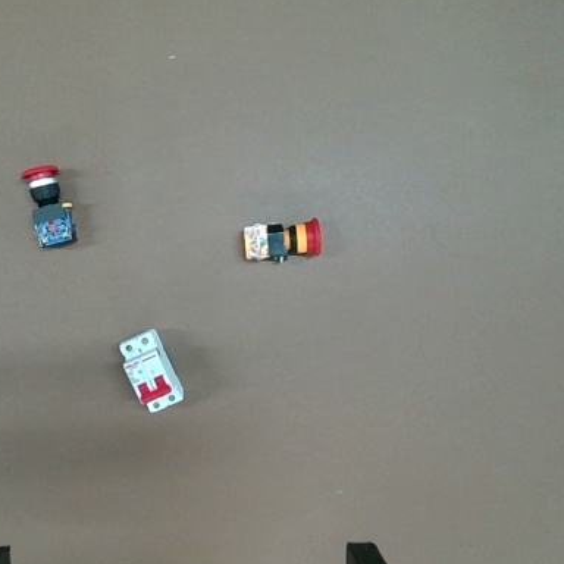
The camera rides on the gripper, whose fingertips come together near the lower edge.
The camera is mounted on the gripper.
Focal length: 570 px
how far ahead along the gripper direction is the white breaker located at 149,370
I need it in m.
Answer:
0.388 meters.
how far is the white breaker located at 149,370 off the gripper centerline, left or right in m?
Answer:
Approximately 0.050 meters left.
